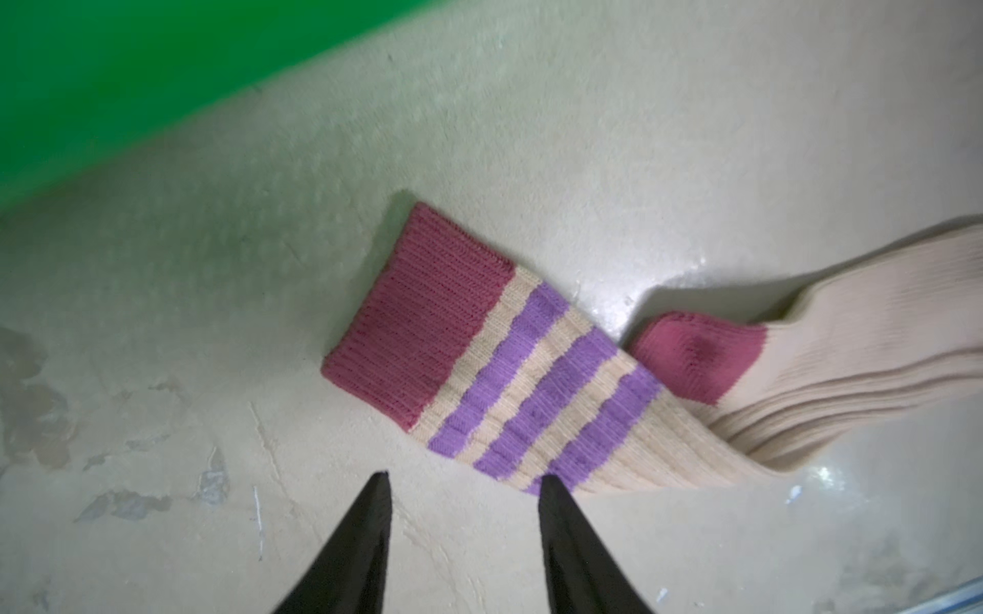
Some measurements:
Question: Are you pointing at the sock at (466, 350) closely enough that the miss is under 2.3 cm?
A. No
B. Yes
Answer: B

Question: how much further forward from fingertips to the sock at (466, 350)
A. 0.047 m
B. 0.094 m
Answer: A

